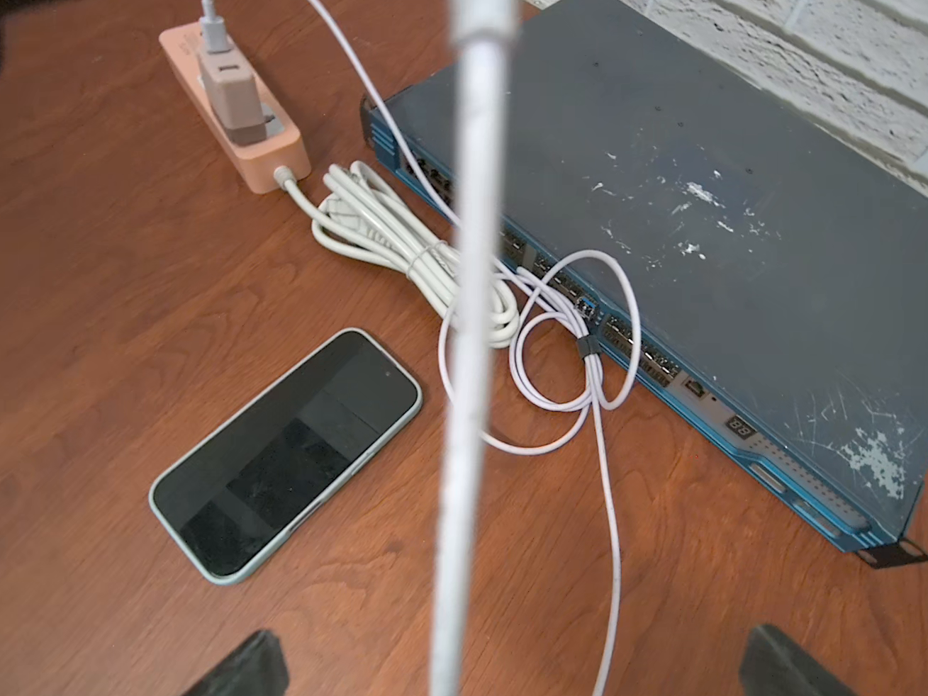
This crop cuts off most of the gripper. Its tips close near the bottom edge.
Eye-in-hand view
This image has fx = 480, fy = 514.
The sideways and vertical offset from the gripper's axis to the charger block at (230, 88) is 19 cm left and 11 cm up.
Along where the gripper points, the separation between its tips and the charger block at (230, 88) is 30 cm.
